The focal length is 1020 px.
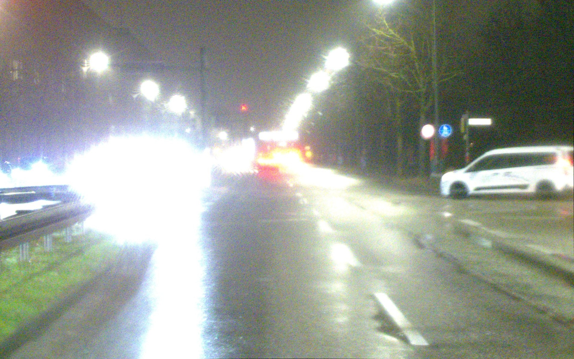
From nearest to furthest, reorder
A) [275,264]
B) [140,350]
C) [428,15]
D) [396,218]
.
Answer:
[140,350] → [275,264] → [396,218] → [428,15]

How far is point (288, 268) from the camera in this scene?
14.1 meters

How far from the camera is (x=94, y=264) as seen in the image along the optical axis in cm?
1257

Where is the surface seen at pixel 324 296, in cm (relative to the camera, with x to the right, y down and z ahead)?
(44, 133, 1141)

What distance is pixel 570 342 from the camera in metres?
8.61

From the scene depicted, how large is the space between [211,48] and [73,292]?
115ft

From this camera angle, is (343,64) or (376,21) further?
(343,64)

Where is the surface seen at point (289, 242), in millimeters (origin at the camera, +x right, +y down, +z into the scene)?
(77, 1162, 17944)

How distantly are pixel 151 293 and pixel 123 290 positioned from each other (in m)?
0.68

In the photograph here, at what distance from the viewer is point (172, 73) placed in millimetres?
45571

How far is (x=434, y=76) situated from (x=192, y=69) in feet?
51.7

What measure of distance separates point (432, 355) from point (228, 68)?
34501mm

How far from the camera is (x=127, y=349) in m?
8.33

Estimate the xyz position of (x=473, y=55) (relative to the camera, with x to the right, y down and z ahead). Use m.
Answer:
(9.64, -6.11, 52.52)

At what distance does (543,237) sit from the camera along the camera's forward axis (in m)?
19.0

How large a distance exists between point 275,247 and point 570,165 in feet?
61.4

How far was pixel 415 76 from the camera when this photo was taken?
5281 cm

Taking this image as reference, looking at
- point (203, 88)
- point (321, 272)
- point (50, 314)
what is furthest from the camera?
point (203, 88)

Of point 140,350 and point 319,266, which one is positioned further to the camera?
point 319,266

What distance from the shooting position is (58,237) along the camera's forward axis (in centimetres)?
1353

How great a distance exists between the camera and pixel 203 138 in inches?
1660

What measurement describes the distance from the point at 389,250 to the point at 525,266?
9.42ft

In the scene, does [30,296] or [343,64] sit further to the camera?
[343,64]
